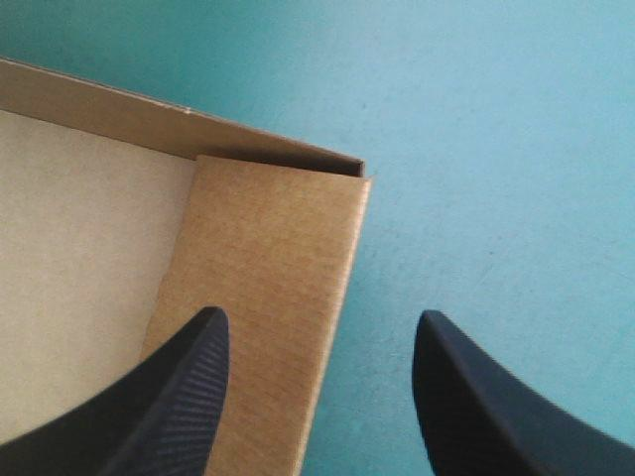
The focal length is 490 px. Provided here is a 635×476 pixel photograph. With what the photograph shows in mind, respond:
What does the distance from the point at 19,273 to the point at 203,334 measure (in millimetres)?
219

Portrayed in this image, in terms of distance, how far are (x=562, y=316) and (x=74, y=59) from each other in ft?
1.016

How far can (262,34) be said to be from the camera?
28.0 centimetres

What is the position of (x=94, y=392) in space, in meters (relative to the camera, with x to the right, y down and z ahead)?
(-0.121, 0.097, 0.271)

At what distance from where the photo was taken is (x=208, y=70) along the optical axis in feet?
0.916

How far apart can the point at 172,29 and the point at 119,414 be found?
25.2 centimetres

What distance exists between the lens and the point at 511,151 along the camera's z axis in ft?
0.914

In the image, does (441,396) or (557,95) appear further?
(557,95)

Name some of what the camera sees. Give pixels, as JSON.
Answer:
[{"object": "broad board panel", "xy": [269, 279]}]

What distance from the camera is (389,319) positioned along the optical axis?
0.276 metres

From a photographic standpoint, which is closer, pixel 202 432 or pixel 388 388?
pixel 202 432

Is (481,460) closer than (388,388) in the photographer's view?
Yes

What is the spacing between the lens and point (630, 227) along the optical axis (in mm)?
278

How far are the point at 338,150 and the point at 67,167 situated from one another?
0.150m

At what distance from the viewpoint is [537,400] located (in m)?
0.081

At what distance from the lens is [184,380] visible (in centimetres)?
8.6

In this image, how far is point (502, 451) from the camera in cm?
7.0

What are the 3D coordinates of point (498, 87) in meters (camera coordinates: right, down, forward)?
(0.103, -0.072, 0.279)
